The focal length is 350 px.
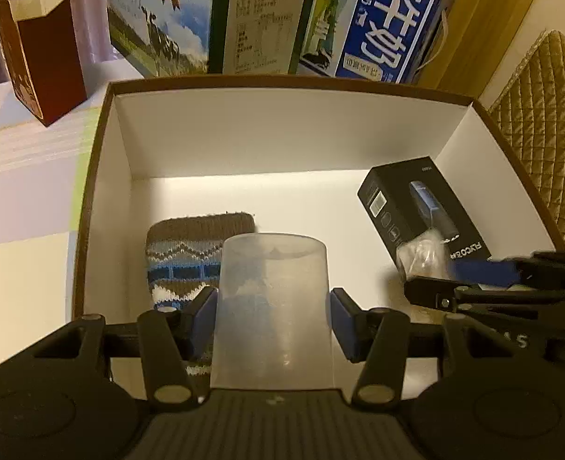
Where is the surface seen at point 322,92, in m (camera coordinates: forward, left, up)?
(0.266, -0.033, 0.112)

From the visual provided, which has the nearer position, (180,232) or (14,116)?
(180,232)

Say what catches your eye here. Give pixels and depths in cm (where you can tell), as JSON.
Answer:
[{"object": "box", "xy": [284, 124], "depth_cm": 28.9}, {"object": "cup", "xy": [272, 311]}]

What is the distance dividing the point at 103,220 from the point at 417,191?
265 millimetres

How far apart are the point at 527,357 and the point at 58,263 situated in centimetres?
31.9

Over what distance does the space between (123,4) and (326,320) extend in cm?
43.1

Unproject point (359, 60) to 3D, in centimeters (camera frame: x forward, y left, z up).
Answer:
(40.4, -10.1, 21.7)

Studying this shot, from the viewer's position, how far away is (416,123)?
317 millimetres

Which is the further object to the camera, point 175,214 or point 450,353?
point 175,214

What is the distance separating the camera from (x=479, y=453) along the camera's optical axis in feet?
0.137

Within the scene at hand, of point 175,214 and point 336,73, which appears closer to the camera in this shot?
point 175,214

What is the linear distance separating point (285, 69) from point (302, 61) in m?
0.127

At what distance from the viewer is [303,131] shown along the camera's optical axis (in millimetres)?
301

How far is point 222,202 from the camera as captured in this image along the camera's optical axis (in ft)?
1.041

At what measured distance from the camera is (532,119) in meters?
0.592

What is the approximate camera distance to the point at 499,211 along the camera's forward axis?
288mm

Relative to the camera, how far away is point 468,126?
12.36 inches

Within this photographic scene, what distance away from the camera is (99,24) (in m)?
0.971
